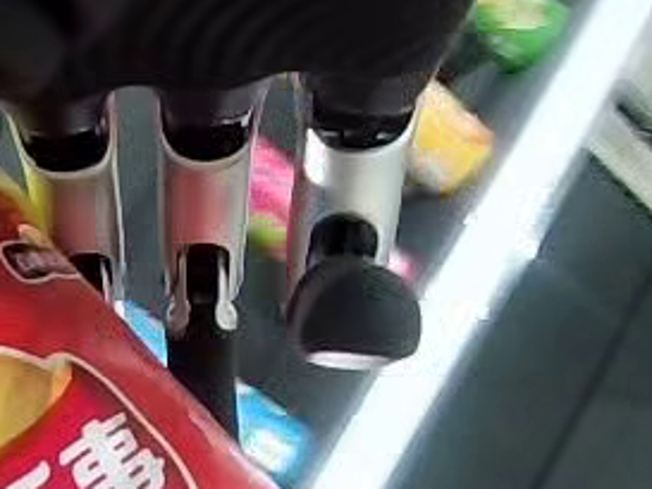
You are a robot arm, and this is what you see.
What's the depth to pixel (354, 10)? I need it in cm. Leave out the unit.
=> 8.6
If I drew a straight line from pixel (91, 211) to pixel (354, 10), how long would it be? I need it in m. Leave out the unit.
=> 0.073
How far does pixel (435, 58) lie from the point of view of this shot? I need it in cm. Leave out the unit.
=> 10.3
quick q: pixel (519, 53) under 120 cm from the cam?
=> yes
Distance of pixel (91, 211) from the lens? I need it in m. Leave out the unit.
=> 0.140
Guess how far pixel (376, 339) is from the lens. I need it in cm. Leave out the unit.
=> 13.0
